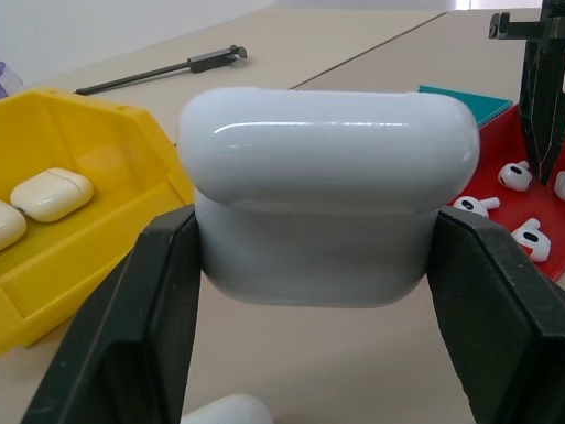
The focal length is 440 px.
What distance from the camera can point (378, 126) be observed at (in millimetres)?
71

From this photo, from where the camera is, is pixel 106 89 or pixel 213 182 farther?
pixel 106 89

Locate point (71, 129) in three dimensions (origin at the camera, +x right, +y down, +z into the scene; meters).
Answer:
(-0.141, -0.055, 0.282)

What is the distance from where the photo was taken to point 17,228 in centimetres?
26.1

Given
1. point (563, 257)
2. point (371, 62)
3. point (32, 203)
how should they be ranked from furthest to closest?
1. point (371, 62)
2. point (32, 203)
3. point (563, 257)

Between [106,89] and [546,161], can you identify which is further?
[106,89]

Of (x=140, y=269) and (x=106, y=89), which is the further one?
(x=106, y=89)

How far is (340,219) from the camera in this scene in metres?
0.083

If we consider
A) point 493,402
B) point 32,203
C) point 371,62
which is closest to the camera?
point 493,402

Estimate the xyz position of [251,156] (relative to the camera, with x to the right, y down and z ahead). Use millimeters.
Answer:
(-5, -9, 70)

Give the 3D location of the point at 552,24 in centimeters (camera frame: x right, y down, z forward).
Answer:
(12.9, -9.0, 20.5)

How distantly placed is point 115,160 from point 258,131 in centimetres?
21.6

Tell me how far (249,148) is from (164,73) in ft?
1.727

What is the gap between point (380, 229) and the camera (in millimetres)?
85

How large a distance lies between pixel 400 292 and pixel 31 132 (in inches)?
11.69

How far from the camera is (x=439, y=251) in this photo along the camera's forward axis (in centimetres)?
8.8

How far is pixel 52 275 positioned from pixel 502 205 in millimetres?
230

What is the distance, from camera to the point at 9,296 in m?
0.177

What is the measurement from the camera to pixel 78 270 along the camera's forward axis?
19.3 centimetres

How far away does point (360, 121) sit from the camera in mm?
72

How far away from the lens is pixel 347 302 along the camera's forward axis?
0.311 feet
